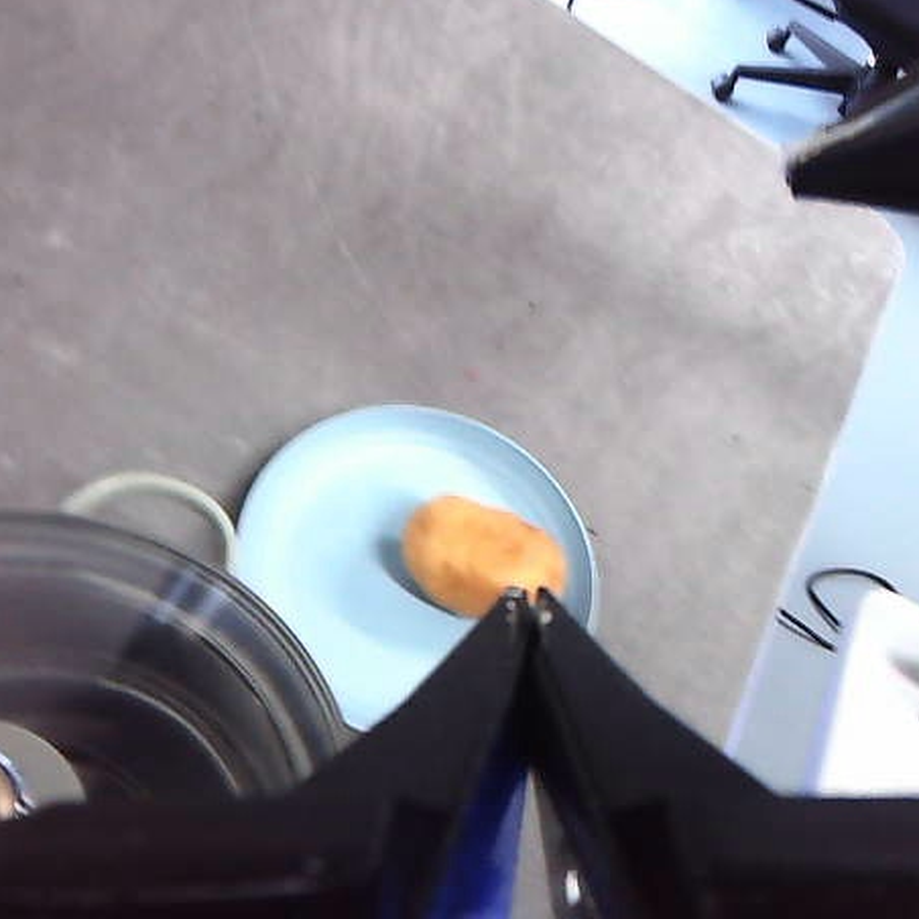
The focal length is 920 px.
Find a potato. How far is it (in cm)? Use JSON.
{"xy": [468, 552], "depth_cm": 46.2}
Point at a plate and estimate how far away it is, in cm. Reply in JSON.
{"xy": [330, 507], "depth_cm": 50.8}
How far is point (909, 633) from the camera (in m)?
0.617
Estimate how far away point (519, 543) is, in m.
0.467
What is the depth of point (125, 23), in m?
0.670
